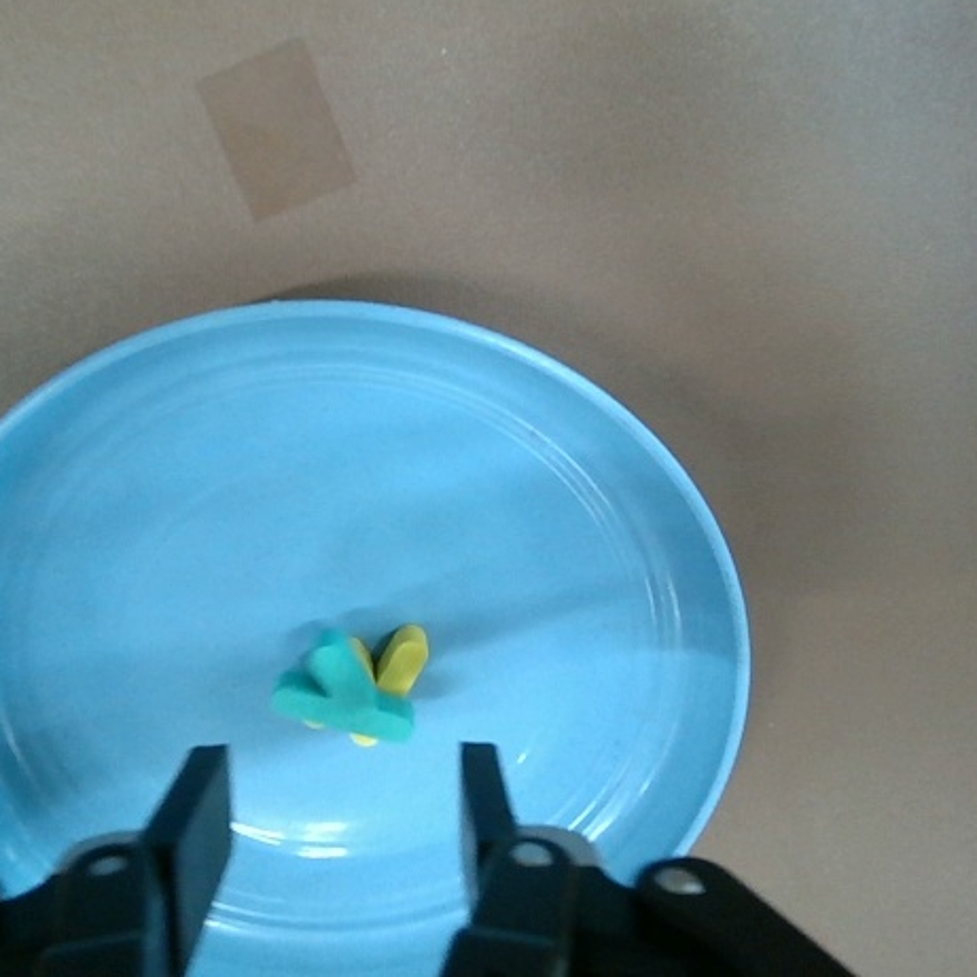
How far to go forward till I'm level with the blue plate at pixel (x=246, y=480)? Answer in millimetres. Around 30 mm.
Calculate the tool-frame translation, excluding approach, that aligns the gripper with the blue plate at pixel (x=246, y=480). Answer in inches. 1.0 in to the left; 2.3 in up.
